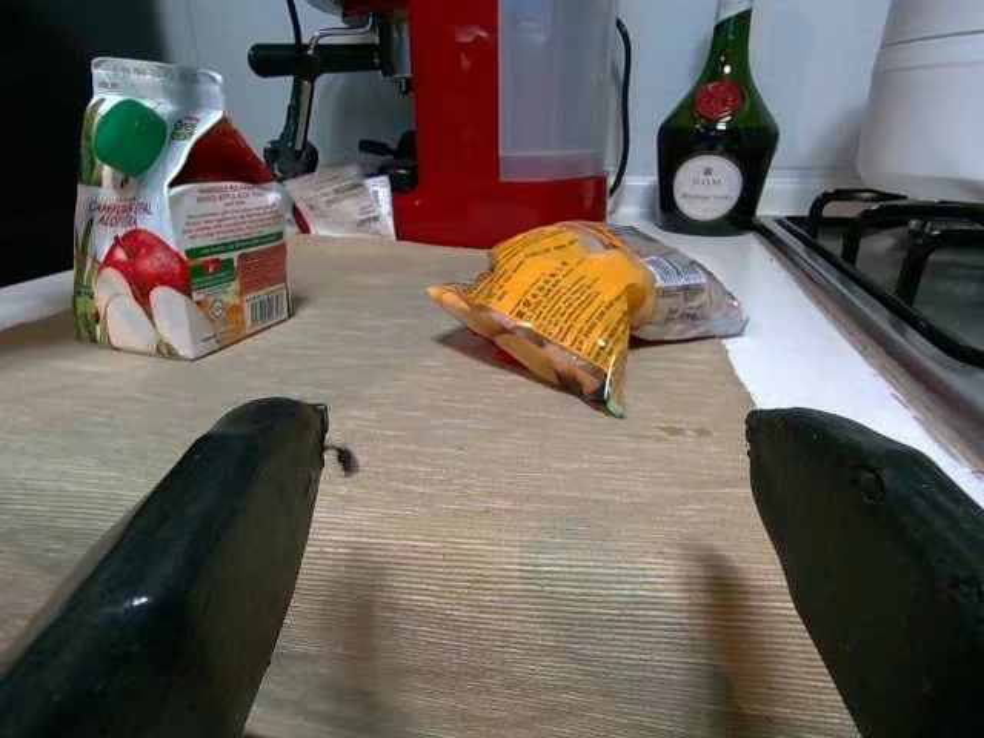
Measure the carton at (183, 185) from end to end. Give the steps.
Real span: about 11.4 cm
Edges: (181, 359), (186, 68)
Span in pixels = sqrt((186 - 181)^2 + (359 - 68)^2) = 291 px
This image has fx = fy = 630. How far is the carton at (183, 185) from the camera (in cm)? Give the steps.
Distance = focal length * real span / span in pixels = 630 * 11.4 / 291 = 24.7 cm
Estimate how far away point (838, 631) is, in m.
0.08
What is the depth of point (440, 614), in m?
0.14
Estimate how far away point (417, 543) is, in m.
0.15
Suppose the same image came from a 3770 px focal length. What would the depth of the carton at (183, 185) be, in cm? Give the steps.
Distance = focal length * real span / span in pixels = 3770 * 11.4 / 291 = 147.7 cm
